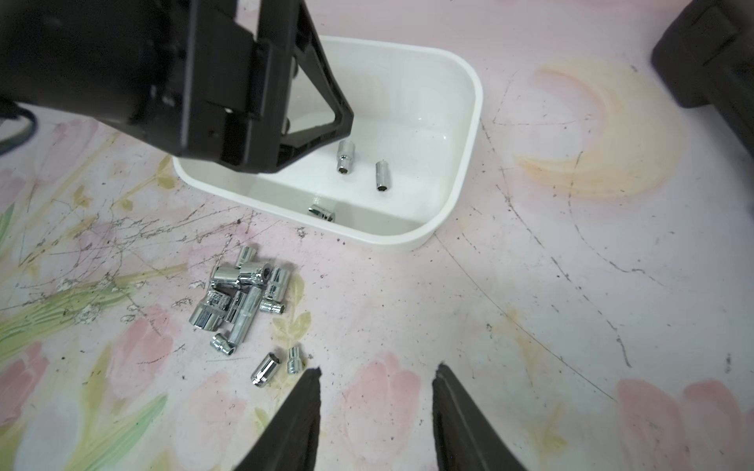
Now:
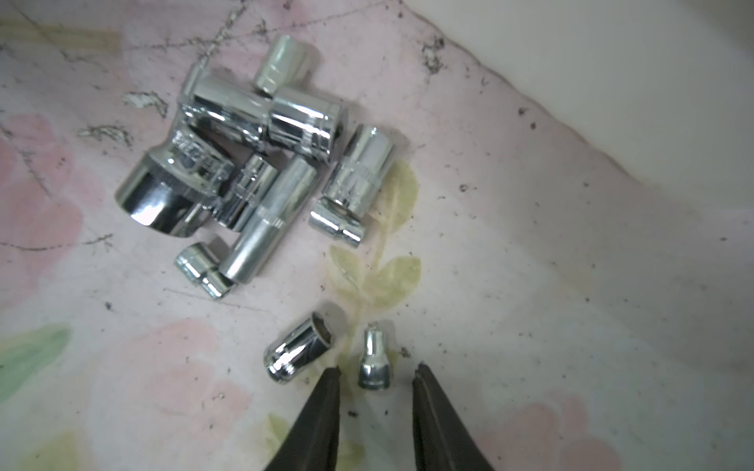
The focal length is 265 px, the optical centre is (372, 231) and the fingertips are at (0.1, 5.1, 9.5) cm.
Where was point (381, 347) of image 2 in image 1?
[297, 354]
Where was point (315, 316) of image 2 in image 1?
[270, 353]
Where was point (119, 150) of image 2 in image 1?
[187, 307]
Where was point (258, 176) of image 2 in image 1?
[239, 298]
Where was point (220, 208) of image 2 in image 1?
[227, 316]
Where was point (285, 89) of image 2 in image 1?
[246, 263]
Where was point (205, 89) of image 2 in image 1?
[218, 272]
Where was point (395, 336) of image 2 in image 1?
[305, 350]
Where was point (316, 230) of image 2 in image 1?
[266, 314]
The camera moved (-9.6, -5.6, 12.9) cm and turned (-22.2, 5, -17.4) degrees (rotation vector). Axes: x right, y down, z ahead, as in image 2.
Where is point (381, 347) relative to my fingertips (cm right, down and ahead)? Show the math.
Same point in image 1: (297, 354)
Lens distortion: small
Without the rotation = (297, 354) rotated by (22.2, -5, 17.4) degrees = (261, 218)
Shift in y = 218 − 347 = -129 px
Pixels from centre = 218 − 231 = -13 px
Depth = (focal length × move down − pixels from centre × move ahead) / shift = (265 × (-5.6) − (-13) × 12.9) / (-129) = (-1484 − (-167.7)) / (-129) = -1316.3 / (-129) = 10.2 cm
Right of the camera ≈ 0.3 cm
Down from the camera ≈ 4.2 cm
Offset = (right, down, depth) − fingertips = (0.3, 4.2, 10.2) − (0.1, 5.1, 9.5) = (0.2, -0.9, 0.7) cm
Is that point where the fingertips would close? maybe
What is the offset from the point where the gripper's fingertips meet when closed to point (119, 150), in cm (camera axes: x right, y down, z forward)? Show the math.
Same point in image 1: (187, 307)
Lens distortion: small, but non-square pixels can throw off triangulation
Depth ≈ 10.3 cm
Right of the camera ≈ -9.9 cm
Down from the camera ≈ -3.0 cm
Offset = (right, down, depth) − fingertips = (-9.9, -3.0, 10.3) − (0.1, 5.1, 9.5) = (-10.0, -8.1, 0.8) cm
Is that point where the fingertips would close? no
